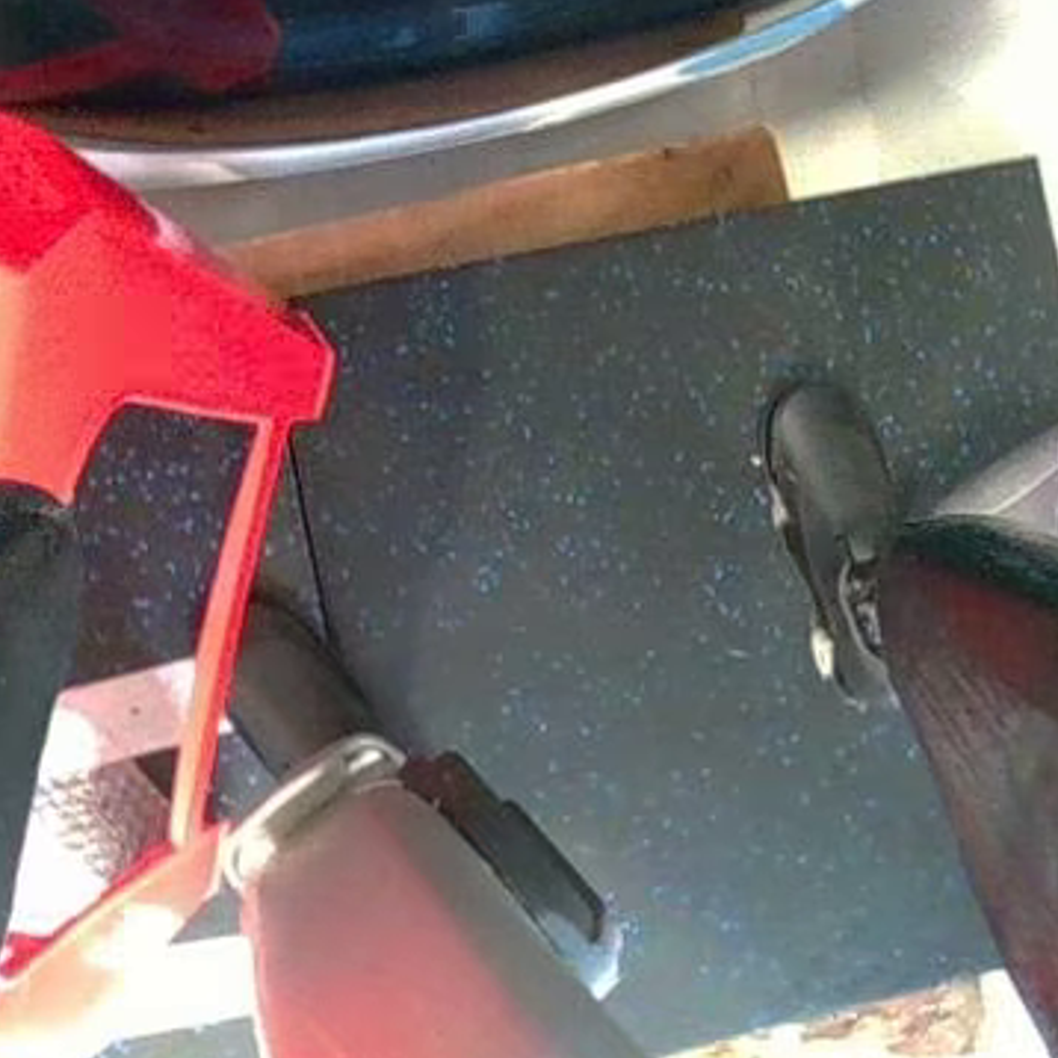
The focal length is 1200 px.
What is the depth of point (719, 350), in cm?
68.8
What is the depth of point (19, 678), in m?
0.08
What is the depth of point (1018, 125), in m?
0.74
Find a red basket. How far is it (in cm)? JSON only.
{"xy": [10, 320], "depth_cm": 25.5}
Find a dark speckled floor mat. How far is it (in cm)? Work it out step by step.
Position in the image: (657, 586)
Edge pixels: (654, 234), (807, 1014)
Span in pixels = sqrt((807 - 654)^2 + (1014 - 234)^2) = 795 px
Real span: about 47.1 cm
Depth = focal length * real span / span in pixels = 1200 * 47.1 / 795 = 71.1 cm
